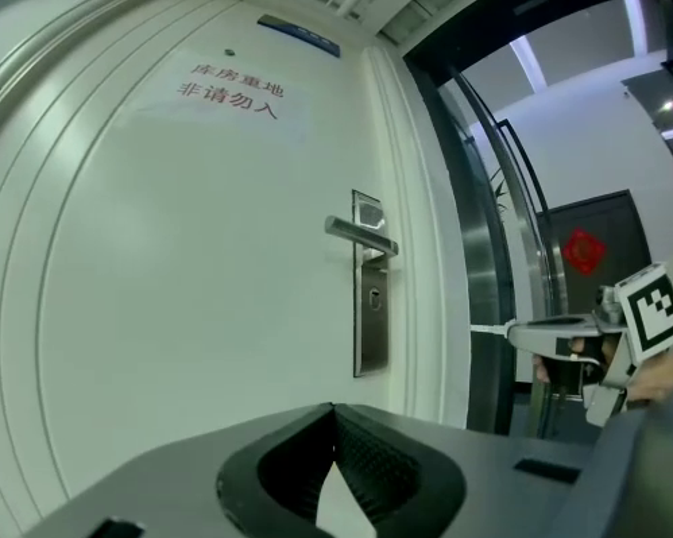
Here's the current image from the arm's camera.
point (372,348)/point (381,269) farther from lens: point (381,269)
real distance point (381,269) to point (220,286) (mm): 261
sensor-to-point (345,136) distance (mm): 438
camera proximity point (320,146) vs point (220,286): point (220,286)
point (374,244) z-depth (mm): 292
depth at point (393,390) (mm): 322
